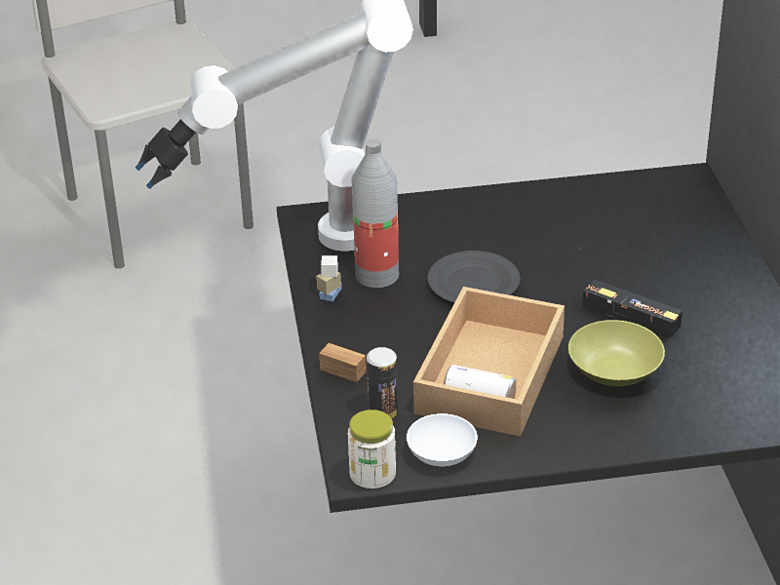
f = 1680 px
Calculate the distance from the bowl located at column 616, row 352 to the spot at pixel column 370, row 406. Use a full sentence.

The bowl located at column 616, row 352 and the spot at pixel column 370, row 406 sit about 1.6 feet from each other.

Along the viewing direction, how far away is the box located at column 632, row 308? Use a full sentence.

Seen from the camera, the box located at column 632, row 308 lies at a depth of 10.6 feet.

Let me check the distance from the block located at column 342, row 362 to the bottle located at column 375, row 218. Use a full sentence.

A string stretched from the block located at column 342, row 362 to the bottle located at column 375, row 218 would measure 1.0 feet.

